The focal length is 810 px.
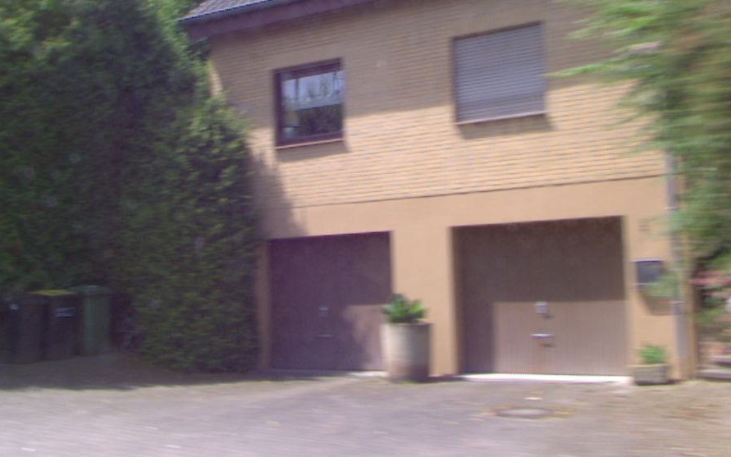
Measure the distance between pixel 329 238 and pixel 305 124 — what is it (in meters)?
2.94

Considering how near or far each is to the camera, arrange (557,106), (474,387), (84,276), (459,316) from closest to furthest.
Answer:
(474,387)
(557,106)
(459,316)
(84,276)

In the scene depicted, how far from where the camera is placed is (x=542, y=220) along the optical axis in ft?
37.5

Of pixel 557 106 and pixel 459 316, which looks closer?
pixel 557 106

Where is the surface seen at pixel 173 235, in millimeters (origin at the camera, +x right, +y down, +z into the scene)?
(-2979, 97, 12332)

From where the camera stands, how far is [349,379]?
12.1 meters

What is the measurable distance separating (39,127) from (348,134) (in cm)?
470

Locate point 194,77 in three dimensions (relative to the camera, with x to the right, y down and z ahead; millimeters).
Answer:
(-3106, -2627, 14490)

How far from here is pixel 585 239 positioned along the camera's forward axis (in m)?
11.5

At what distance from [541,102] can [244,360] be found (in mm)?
5958

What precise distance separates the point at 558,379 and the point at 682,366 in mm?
1671

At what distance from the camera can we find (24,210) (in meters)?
12.0

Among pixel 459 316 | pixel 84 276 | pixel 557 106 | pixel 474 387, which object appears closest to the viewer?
pixel 474 387

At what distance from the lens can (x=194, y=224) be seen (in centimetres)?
1232

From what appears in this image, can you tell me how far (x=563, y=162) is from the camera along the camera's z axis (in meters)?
11.4

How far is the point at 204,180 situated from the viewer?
1271 centimetres

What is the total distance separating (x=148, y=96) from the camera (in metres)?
13.6

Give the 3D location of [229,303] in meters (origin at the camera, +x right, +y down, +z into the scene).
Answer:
(-2.15, 1.13, 12.56)

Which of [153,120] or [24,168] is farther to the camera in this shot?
[153,120]

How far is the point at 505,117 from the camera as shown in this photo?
1187 cm

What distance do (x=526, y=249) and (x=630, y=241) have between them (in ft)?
4.97

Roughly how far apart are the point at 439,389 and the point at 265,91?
19.0 feet

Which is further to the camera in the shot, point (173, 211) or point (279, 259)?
point (279, 259)
